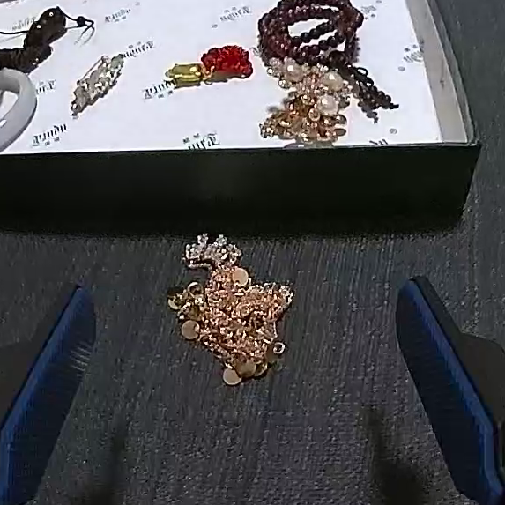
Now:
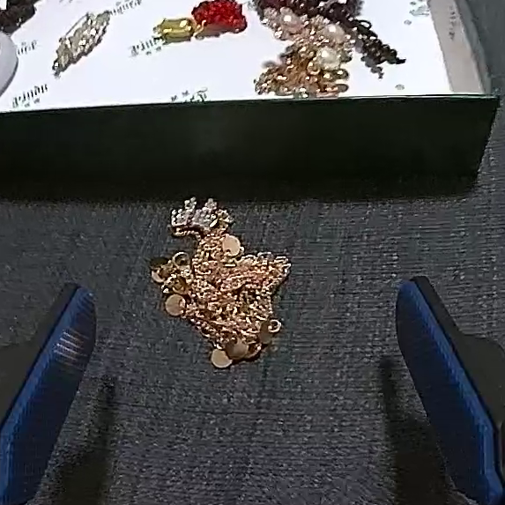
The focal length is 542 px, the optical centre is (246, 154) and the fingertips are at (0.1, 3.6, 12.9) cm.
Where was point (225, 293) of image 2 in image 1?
[235, 319]
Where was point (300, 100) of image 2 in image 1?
[301, 147]
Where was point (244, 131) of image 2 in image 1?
[250, 176]
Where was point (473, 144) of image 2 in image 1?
[458, 186]
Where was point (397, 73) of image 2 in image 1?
[390, 118]
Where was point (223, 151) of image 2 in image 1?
[231, 193]
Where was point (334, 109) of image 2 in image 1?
[331, 156]
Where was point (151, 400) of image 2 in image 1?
[168, 414]
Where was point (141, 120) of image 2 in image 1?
[154, 163]
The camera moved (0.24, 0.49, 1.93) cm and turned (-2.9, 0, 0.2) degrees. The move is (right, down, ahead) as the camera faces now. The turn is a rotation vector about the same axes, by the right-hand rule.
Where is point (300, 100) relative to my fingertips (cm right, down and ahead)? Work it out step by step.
Same point in image 1: (301, 147)
Lens distortion: too large to triangulate
Depth by eye ≈ 15.2 cm
Right of the camera = (x - centre x) · depth / focal length = (300 - 246) · 15.2 / 542 = 1.5 cm
Down from the camera = (y - centre y) · depth / focal length = (100 - 154) · 15.2 / 542 = -1.5 cm
From the fingertips = (right, down, depth) - fingertips = (1.5, -1.5, 15.2) - (0.1, 3.6, 12.9) = (1.4, -5.1, 2.3) cm
Would the fingertips close on that exact spot? no
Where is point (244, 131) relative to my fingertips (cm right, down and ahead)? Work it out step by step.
Same point in image 1: (250, 176)
Lens distortion: small
Corrected for the turn = (250, 176) rotated by (2.9, 0, -0.2) degrees = (250, 149)
Shift in y = 149 - 131 = 18 px
Pixels from centre = 149 - 154 = -5 px
Depth = (focal length · move down - pixels from centre · move ahead) / shift = (542 · 0.49 - (-5) · 1.93) / 18 = (265.58 - (-9.65)) / 18 = 275.23 / 18 = 15.3 cm
Right of the camera = (x - centre x) · depth / focal length = (244 - 246) · 15.3 / 542 = -0.1 cm
Down from the camera = (y - centre y) · depth / focal length = (131 - 154) · 15.3 / 542 = -0.6 cm
From the fingertips = (right, down, depth) - fingertips = (-0.1, -0.6, 15.3) - (0.1, 3.6, 12.9) = (-0.2, -4.2, 2.4) cm
Would the fingertips close on that exact spot? no
